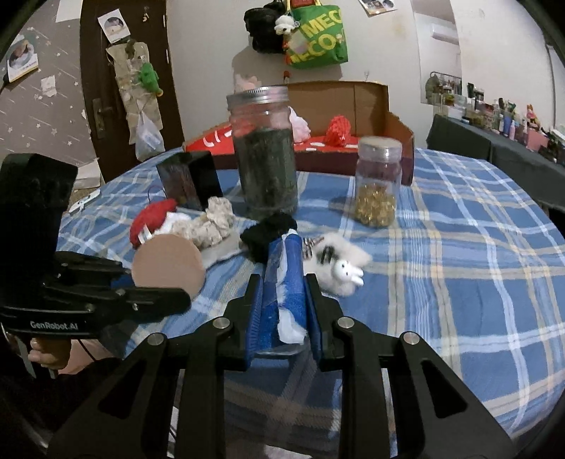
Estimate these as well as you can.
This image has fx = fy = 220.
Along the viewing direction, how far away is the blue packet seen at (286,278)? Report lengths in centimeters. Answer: 10.8 centimeters
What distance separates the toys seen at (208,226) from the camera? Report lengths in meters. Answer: 0.186 meters
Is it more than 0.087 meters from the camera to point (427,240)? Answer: yes
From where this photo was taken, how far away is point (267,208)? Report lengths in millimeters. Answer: 212 millimeters
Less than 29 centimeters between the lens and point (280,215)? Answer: yes
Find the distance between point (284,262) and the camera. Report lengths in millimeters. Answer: 119 millimeters
